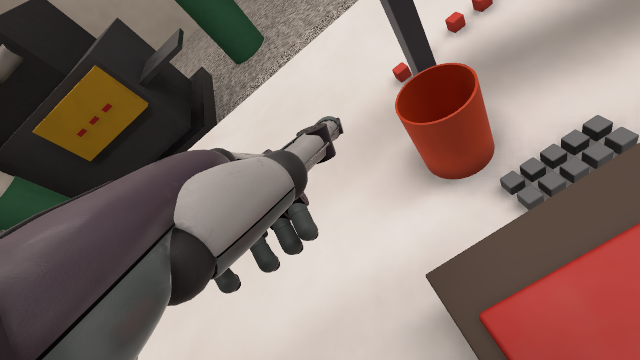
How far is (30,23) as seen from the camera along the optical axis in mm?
2614

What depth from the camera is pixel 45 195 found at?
2558 millimetres

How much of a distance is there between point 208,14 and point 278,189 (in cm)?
388.6

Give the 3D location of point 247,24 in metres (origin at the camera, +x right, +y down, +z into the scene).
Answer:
(-0.876, -1.879, 3.561)

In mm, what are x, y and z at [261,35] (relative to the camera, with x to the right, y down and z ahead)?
(-748, -1849, 3769)

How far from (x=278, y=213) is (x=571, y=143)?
15.98 inches

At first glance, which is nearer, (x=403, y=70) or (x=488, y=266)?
(x=488, y=266)

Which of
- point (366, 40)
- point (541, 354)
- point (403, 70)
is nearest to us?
point (541, 354)

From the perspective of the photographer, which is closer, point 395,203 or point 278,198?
point 278,198

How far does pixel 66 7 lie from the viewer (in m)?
5.69

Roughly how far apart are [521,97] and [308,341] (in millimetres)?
482

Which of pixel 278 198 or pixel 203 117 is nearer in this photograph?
pixel 278 198

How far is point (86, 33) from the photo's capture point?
128.29 inches

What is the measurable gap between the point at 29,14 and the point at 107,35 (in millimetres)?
608

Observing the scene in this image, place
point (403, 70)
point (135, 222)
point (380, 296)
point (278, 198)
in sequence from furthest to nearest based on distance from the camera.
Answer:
point (403, 70), point (380, 296), point (278, 198), point (135, 222)

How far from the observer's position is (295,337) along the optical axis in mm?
448

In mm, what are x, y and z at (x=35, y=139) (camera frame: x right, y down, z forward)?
(-2626, -374, 2719)

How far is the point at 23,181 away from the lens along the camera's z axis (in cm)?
249.5

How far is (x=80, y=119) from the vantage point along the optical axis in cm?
265.7

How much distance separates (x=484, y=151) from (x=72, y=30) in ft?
13.67

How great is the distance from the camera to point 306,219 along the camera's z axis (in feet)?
0.61

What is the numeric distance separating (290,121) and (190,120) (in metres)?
2.83

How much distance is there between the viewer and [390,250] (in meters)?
0.43
